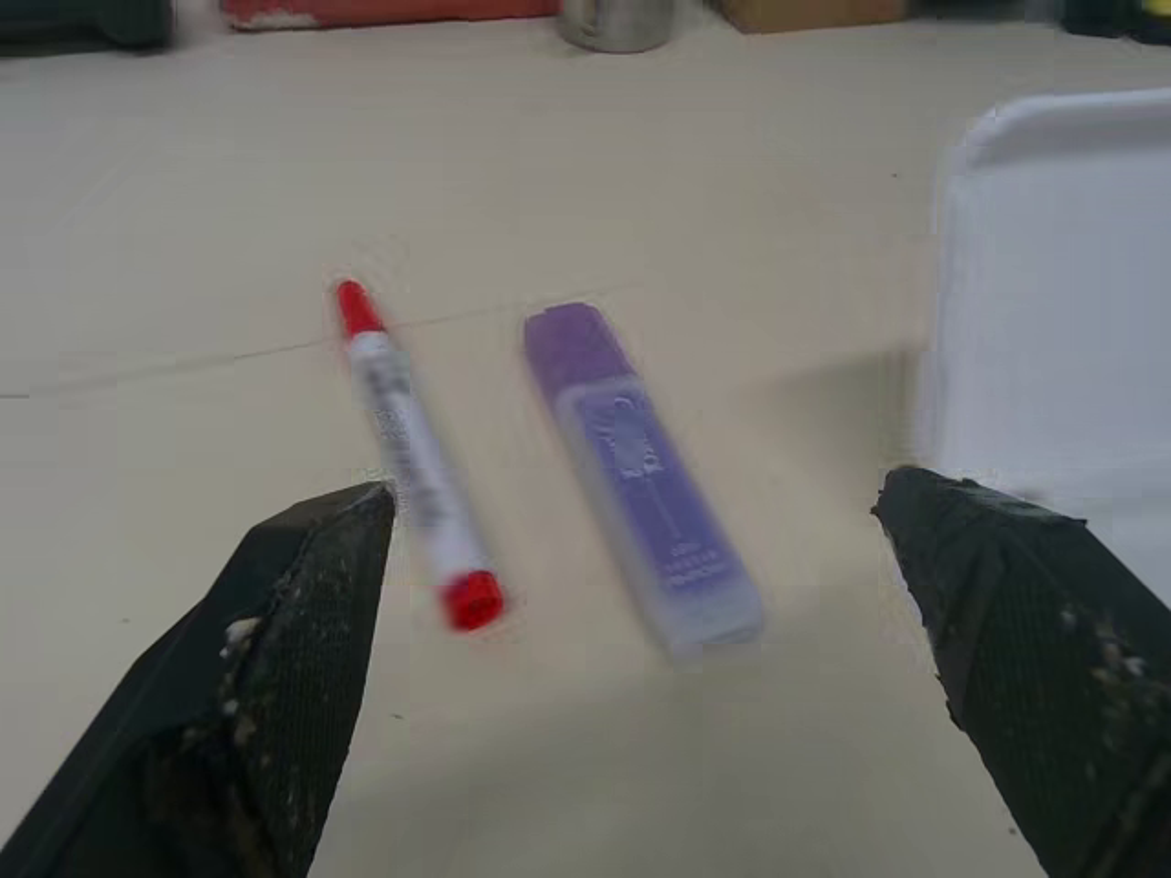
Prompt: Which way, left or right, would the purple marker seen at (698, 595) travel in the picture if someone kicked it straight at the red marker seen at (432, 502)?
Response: left

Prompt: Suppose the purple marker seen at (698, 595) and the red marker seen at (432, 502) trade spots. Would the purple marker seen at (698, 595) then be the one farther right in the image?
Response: no

